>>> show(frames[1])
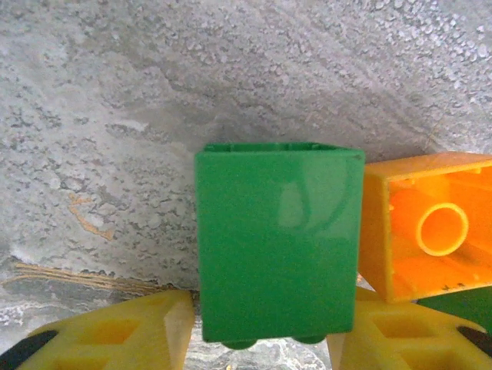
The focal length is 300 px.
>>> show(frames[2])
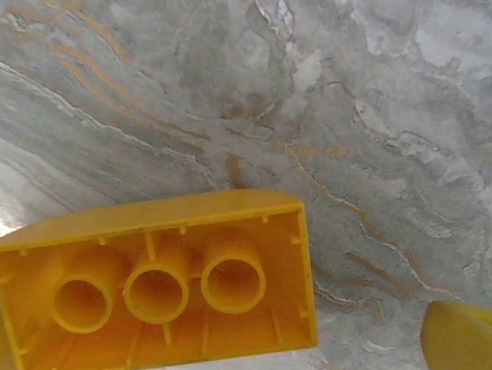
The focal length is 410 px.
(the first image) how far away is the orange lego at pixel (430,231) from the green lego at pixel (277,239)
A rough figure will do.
About 44 mm
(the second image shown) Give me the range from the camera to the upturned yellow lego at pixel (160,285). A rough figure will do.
About 91 mm
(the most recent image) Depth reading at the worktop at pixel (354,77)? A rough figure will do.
About 97 mm
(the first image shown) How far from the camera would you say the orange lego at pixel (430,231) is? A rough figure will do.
About 76 mm
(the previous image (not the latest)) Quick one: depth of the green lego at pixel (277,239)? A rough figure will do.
About 58 mm
